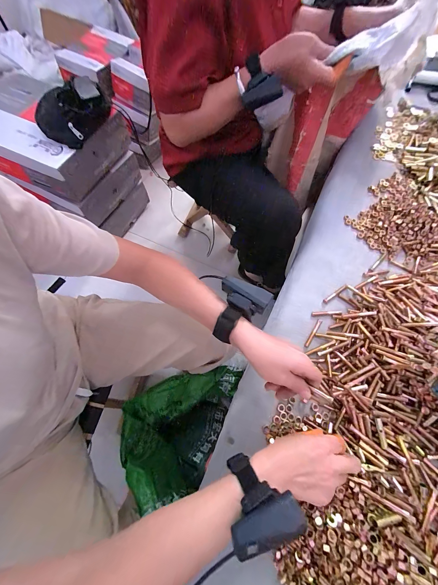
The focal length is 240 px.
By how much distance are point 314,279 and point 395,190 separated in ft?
1.087

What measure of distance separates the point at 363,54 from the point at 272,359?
0.557 metres

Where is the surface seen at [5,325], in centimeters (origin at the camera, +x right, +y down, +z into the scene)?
(-21.2, 3.2, 23.8)

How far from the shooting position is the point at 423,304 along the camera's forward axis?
0.418 meters

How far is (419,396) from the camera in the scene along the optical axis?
14.70 inches

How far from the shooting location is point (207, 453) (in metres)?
0.629

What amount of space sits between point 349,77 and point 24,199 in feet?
1.941

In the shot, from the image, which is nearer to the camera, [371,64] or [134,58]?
[371,64]

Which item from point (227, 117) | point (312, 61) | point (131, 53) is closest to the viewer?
point (312, 61)

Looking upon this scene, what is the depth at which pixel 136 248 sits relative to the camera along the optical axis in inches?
13.79

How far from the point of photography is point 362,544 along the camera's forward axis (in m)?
0.296

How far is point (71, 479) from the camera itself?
0.373m

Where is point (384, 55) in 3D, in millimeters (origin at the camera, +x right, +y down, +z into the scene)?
(298, -426, 433)

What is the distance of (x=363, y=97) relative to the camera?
0.549 meters

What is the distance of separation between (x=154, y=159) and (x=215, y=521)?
1218mm

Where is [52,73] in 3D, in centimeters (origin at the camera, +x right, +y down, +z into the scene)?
(-80.3, -105.7, 115.7)

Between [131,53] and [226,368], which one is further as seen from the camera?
[131,53]

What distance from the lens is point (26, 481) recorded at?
34.4 cm

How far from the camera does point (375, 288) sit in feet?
1.552

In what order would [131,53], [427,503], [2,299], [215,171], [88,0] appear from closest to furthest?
[2,299]
[427,503]
[215,171]
[131,53]
[88,0]

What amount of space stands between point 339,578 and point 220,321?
332 millimetres

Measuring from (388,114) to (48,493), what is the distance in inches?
43.93

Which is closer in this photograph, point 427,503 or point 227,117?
point 427,503
